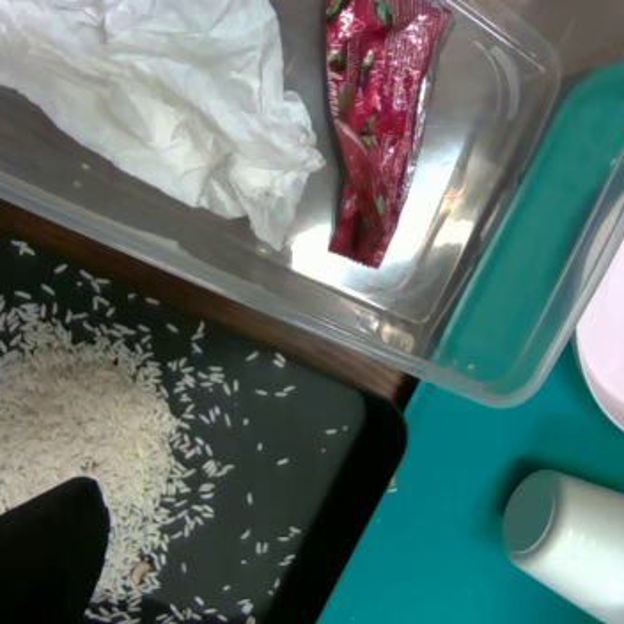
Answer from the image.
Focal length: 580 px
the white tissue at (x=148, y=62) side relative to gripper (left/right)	Left.
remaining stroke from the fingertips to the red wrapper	21.4 cm.
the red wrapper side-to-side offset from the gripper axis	0.2 cm to the right.
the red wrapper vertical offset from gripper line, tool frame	7.3 cm up.
